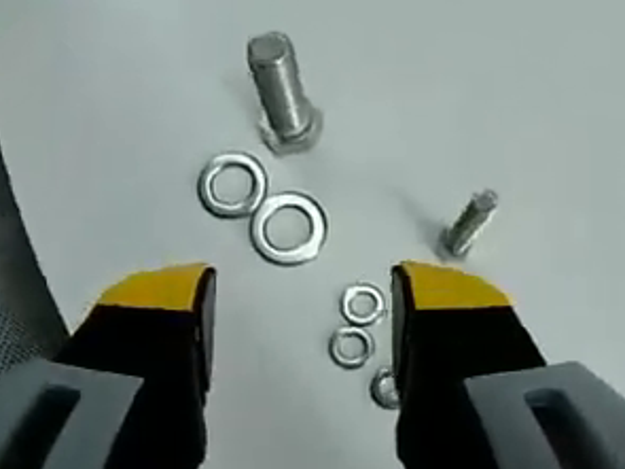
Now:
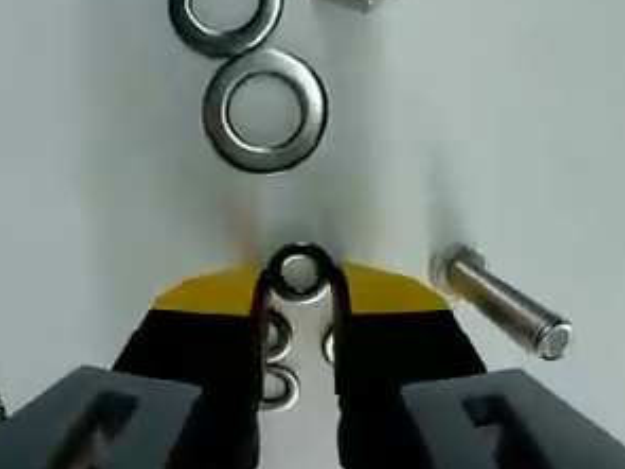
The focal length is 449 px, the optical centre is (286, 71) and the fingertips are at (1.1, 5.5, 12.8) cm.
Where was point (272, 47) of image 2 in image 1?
[272, 195]
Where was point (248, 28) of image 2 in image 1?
[253, 193]
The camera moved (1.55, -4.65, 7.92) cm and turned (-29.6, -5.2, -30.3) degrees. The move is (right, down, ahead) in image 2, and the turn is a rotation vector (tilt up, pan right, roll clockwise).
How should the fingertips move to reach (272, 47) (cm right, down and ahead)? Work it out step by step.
Same point in image 1: (272, 195)
Lens distortion: small
Corrected for the turn = (272, 195) rotated by (29.6, 5.2, 30.3) degrees = (313, -45)
Shift in y = -45 − 47 = -92 px
Pixels from centre = -45 − 71 = -116 px
Depth = (focal length × move down − pixels from centre × move ahead) / shift = (449 × (-4.65) − (-116) × 7.92) / (-92) = (-2087.85 − (-918.72)) / (-92) = -1169.13 / (-92) = 12.7 cm
Right of the camera = (x − centre x) × depth / focal length = (272 − 286) × 12.7 / 449 = -0.4 cm
Down from the camera = (y − centre y) × depth / focal length = (47 − 71) × 12.7 / 449 = -0.7 cm
From the fingertips = (right, down, depth) − fingertips = (-0.4, -0.7, 12.7) − (1.1, 5.5, 12.8) = (-1.5, -6.2, -0.1) cm
Would the fingertips close on that exact spot? no
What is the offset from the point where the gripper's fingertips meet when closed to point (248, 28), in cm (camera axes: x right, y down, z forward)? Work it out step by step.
Same point in image 1: (253, 193)
Lens distortion: small
Corrected for the turn = (253, 193) rotated by (29.6, 5.2, 30.3) degrees = (297, -56)
Shift in y = -56 − 28 = -84 px
Pixels from centre = -56 − 71 = -127 px
Depth = (focal length × move down − pixels from centre × move ahead) / shift = (449 × (-4.65) − (-127) × 7.92) / (-84) = (-2087.85 − (-1005.84)) / (-84) = -1082.01 / (-84) = 12.9 cm
Right of the camera = (x − centre x) × depth / focal length = (248 − 286) × 12.9 / 449 = -1.1 cm
Down from the camera = (y − centre y) × depth / focal length = (28 − 71) × 12.9 / 449 = -1.2 cm
From the fingertips = (right, down, depth) − fingertips = (-1.1, -1.2, 12.9) − (1.1, 5.5, 12.8) = (-2.2, -6.7, 0.1) cm
Would the fingertips close on that exact spot? no
